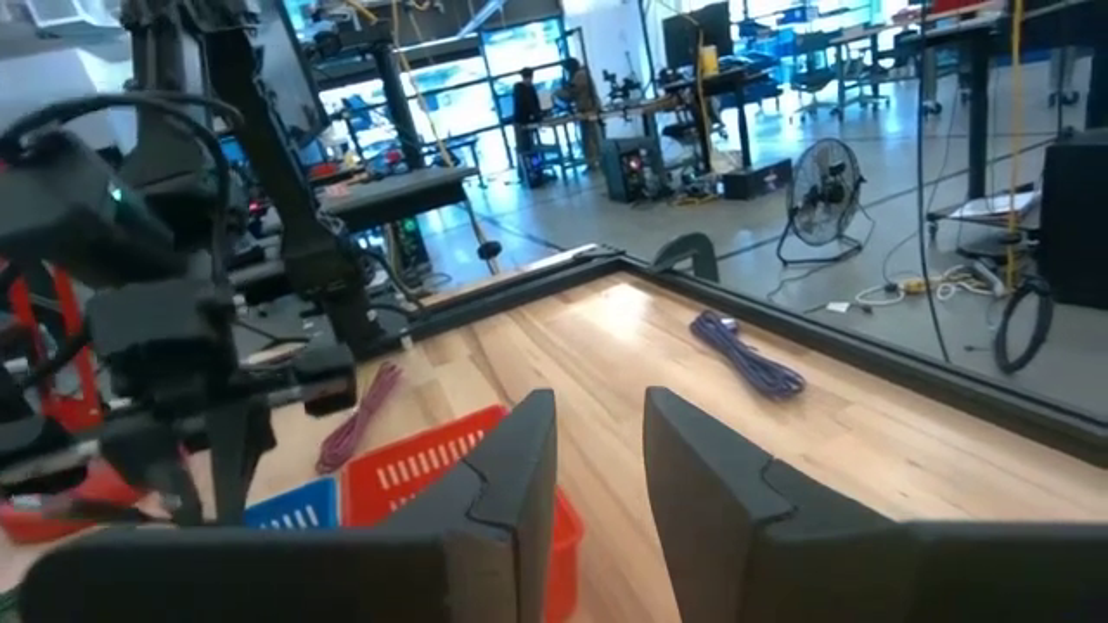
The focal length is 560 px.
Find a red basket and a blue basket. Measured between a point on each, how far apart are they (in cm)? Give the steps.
Red basket: pixel (386, 476), depth ≈ 37.2 cm
Blue basket: pixel (302, 509), depth ≈ 34.5 cm
Offset across the image ≈ 4.7 cm
Depth offset = 37.2 - 34.5 = 2.7 cm
Total distance = √(offset across the image² + depth offset²) = √(4.7² + 2.7²) = 5.4 cm
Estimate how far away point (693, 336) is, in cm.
55.1
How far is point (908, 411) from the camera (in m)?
0.375
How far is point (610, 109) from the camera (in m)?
4.387
